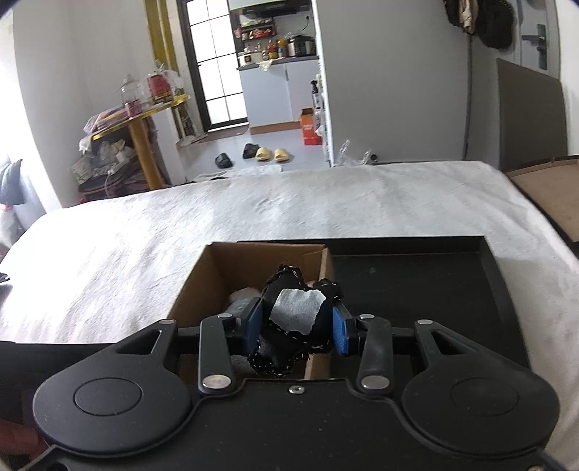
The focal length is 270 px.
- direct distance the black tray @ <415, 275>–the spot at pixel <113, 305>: 493 millimetres
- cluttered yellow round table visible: Yes
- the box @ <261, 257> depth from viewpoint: 307 millimetres
